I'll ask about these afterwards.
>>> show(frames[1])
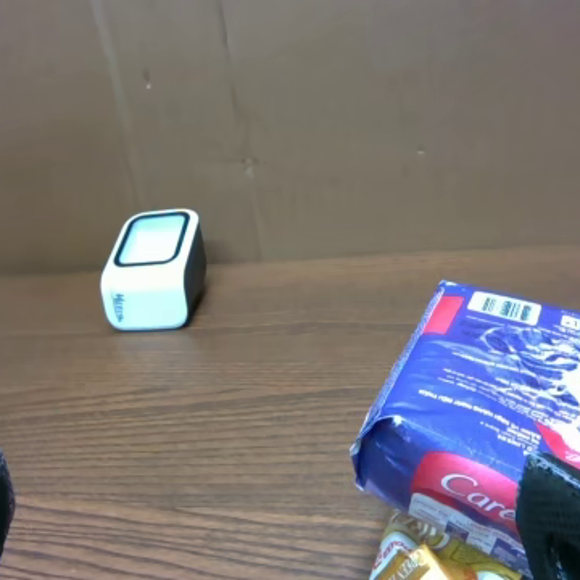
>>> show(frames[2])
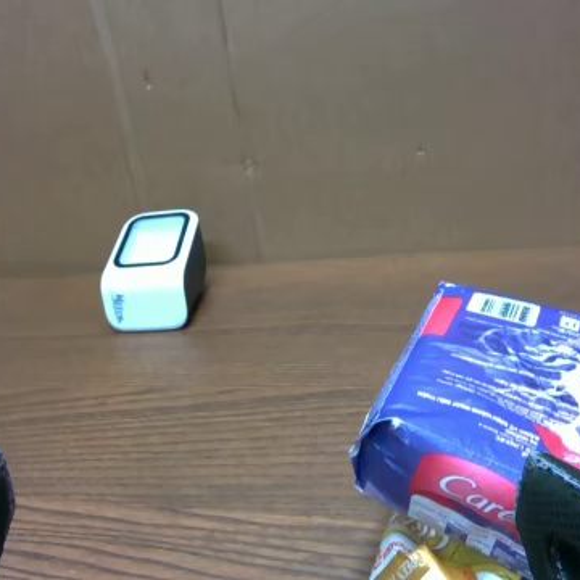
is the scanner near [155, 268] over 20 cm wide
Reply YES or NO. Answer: NO
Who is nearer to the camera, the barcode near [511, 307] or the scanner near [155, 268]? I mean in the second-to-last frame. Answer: The barcode is nearer.
